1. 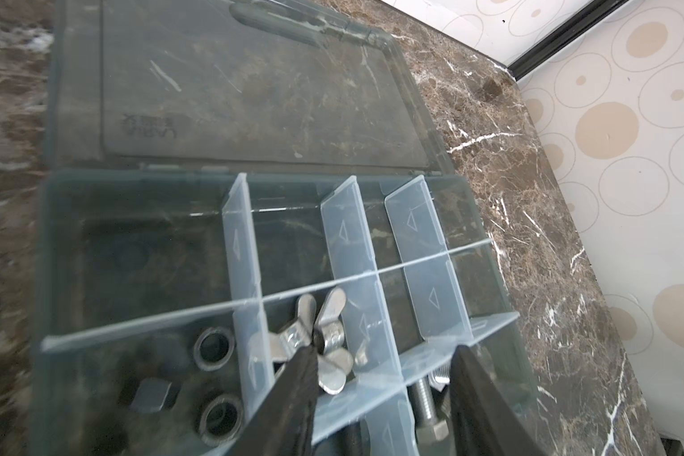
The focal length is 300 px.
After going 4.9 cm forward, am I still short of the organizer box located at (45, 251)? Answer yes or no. no
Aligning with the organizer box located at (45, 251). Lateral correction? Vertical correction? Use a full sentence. Before approaching the organizer box located at (45, 251), the arm must first move 13.0 cm to the left and 1.6 cm up.
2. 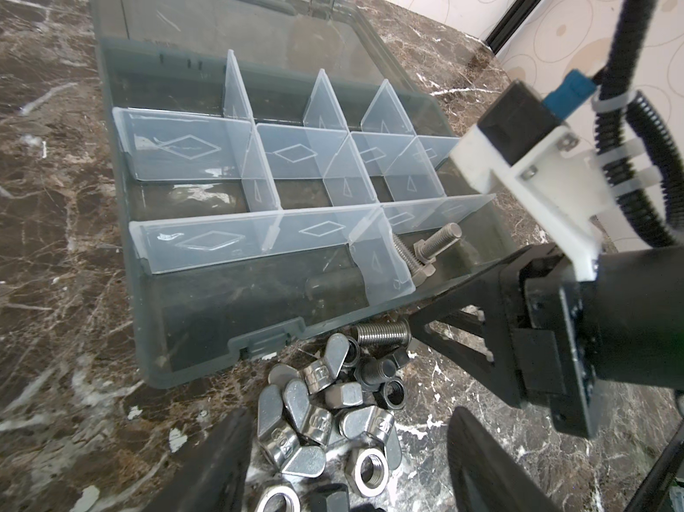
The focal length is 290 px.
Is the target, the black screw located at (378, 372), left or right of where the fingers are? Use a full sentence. Measured against the claw, the black screw located at (378, 372) lies right.
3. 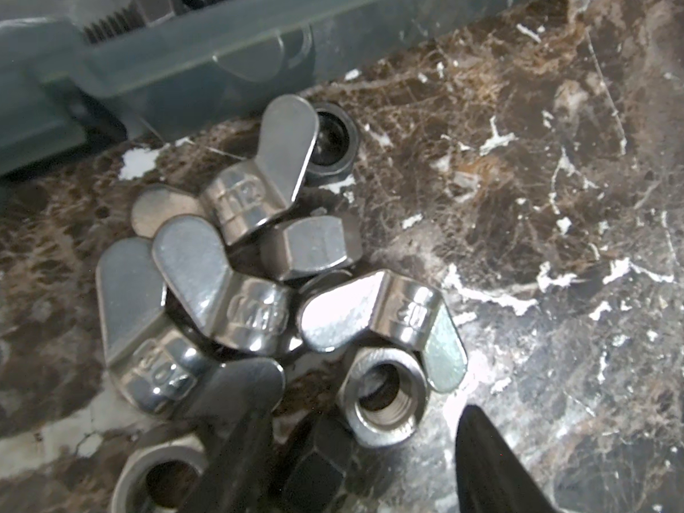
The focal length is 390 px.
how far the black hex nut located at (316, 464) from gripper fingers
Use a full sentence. The distance separating the black hex nut located at (316, 464) from the fingertips is 1.1 cm.
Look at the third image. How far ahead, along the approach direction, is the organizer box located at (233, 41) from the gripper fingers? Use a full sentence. Along the tool axis, the organizer box located at (233, 41) sits beyond the tool tip by 1.5 cm.
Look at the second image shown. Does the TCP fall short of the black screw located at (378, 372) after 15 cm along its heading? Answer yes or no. no
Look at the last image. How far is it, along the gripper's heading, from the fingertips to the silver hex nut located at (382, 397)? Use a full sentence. Along the tool axis, the silver hex nut located at (382, 397) sits beyond the tool tip by 1.7 cm.
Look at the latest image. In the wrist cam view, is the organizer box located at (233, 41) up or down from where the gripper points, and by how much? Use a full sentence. To line the gripper up with the organizer box located at (233, 41) in its own frame, it must move 8.2 cm up.
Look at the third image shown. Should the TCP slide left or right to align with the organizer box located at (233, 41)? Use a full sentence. Horizontally, the organizer box located at (233, 41) is offset from the gripper to the left.
